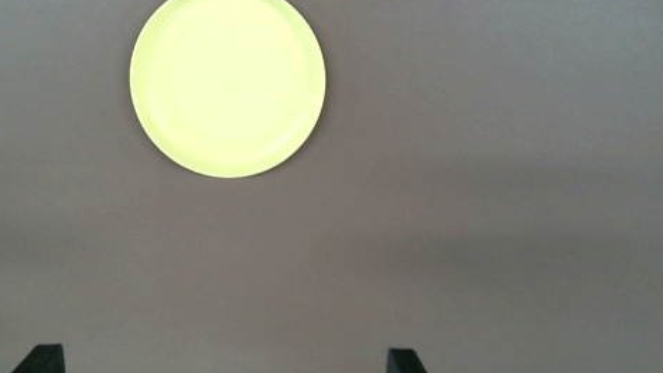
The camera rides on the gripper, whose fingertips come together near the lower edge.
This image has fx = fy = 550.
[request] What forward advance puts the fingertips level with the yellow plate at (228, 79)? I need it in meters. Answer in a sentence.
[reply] The approach-axis offset between the TCP and the yellow plate at (228, 79) is 0.37 meters.
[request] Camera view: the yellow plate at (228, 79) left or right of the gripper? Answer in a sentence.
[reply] In this image, the yellow plate at (228, 79) sits on the gripper's left.
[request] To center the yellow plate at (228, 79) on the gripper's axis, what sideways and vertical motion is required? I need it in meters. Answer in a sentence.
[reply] The sideways and vertical offset from the gripper's axis to the yellow plate at (228, 79) is 0.02 meters left and 0.10 meters up.
